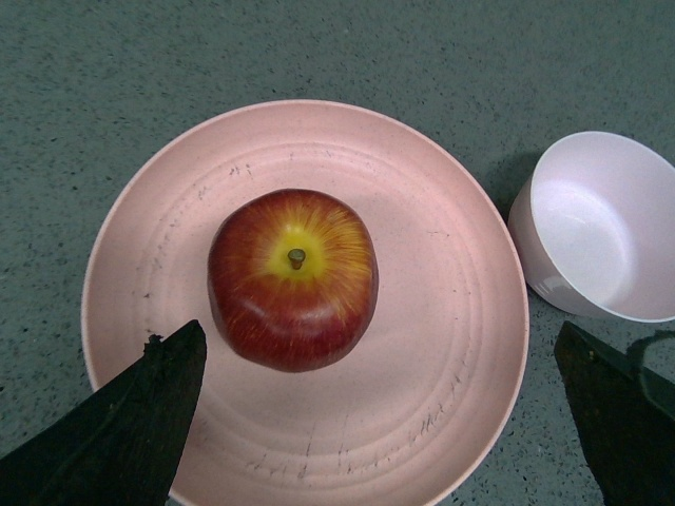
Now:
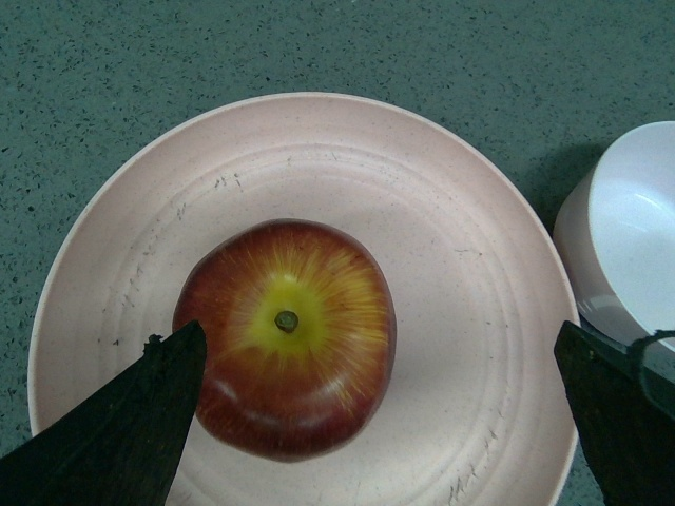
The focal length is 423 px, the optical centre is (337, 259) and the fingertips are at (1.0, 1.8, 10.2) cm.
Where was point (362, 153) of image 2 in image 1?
[351, 151]
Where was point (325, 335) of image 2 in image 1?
[325, 266]
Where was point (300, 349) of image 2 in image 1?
[306, 276]
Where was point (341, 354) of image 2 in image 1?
[337, 279]
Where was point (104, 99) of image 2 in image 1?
[138, 102]
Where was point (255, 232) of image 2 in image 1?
[272, 194]
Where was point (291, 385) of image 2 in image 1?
[300, 300]
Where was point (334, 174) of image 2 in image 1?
[329, 168]
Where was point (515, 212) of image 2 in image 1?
[475, 200]
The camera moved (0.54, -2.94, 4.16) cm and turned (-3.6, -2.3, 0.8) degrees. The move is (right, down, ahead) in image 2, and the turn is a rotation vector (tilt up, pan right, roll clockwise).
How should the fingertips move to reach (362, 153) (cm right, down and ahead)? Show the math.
Match in image 1: (351, 151)
Lens distortion: small
With the camera's turn undone = (351, 151) rotated by (3.6, 2.3, -0.8) degrees = (367, 122)
Disparity in y = 122 - 153 = -31 px
Pixels from centre = 122 - 259 = -137 px
Depth = (focal length * move down - pixels from centre * move ahead) / disparity = (423 * (-2.94) - (-137) * 4.16) / (-31) = (-1243.62 - (-569.92)) / (-31) = -673.7 / (-31) = 21.7 cm
Right of the camera = (x - centre x) * depth / focal length = (362 - 337) * 21.7 / 423 = 1.3 cm
Down from the camera = (y - centre y) * depth / focal length = (153 - 259) * 21.7 / 423 = -5.4 cm
From the fingertips = (right, down, depth) - fingertips = (1.3, -5.4, 21.7) - (1.0, 1.8, 10.2) = (0.3, -7.2, 11.5) cm
Would closing now pinch that exact spot? no
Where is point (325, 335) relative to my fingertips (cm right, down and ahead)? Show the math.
Match in image 1: (325, 266)
Lens distortion: small
With the camera's turn undone = (325, 266) rotated by (3.6, 2.3, -0.8) degrees = (342, 239)
Disparity in y = 239 - 335 = -96 px
Pixels from centre = 239 - 259 = -20 px
Depth = (focal length * move down - pixels from centre * move ahead) / disparity = (423 * (-2.94) - (-20) * 4.16) / (-96) = (-1243.62 - (-83.2)) / (-96) = -1160.42 / (-96) = 12.1 cm
Right of the camera = (x - centre x) * depth / focal length = (325 - 337) * 12.1 / 423 = -0.3 cm
Down from the camera = (y - centre y) * depth / focal length = (335 - 259) * 12.1 / 423 = 2.2 cm
From the fingertips = (right, down, depth) - fingertips = (-0.3, 2.2, 12.1) - (1.0, 1.8, 10.2) = (-1.3, 0.4, 1.9) cm
Would closing now pinch that exact spot? maybe
